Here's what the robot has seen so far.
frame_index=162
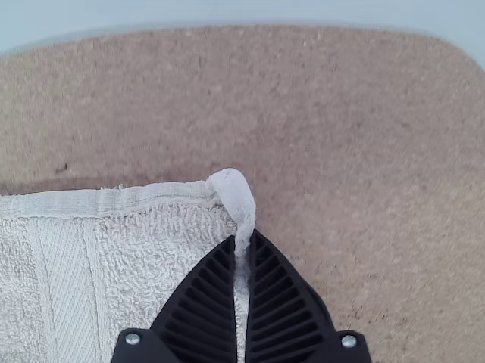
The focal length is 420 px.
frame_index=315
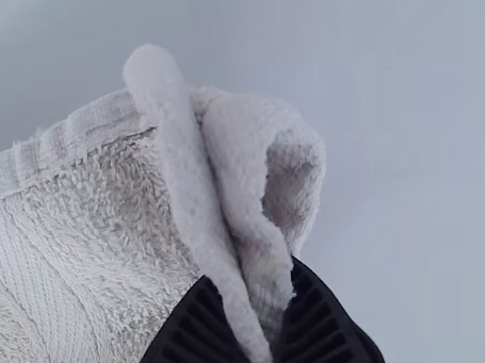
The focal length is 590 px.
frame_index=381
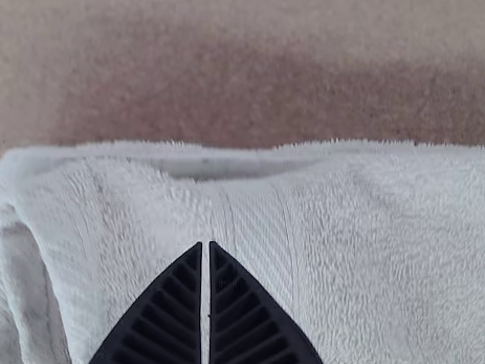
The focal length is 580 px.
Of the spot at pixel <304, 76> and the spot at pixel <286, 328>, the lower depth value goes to the spot at pixel <286, 328>.
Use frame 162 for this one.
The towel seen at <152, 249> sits 13.1cm from the camera.
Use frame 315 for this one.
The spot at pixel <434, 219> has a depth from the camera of 15.7cm.
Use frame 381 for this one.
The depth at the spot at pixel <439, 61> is 22.2cm.
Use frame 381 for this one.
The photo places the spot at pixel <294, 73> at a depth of 22.1cm.
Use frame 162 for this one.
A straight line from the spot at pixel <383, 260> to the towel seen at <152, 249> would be 7.8cm long.
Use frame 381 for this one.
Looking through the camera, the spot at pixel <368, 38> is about 22.3cm away.
